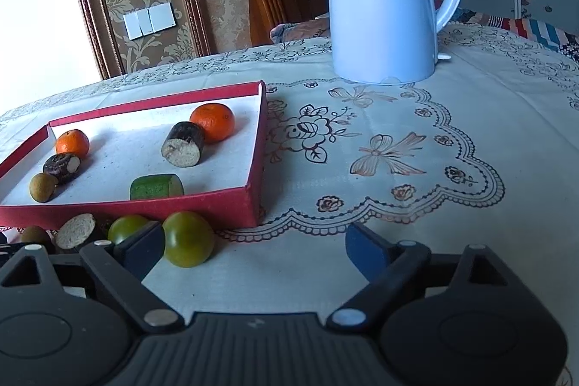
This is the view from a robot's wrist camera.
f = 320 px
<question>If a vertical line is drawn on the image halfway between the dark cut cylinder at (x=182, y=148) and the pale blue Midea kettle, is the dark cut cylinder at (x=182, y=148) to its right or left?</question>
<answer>Left.</answer>
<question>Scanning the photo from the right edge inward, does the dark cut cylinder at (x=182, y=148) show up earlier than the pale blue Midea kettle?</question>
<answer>No.</answer>
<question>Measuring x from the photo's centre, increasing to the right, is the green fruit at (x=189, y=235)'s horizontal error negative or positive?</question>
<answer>Negative.</answer>
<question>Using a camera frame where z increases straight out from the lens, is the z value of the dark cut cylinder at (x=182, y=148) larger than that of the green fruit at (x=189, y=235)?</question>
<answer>Yes.</answer>
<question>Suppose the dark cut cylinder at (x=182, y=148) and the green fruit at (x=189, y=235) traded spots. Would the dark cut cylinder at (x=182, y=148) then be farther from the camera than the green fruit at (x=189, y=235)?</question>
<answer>No.</answer>
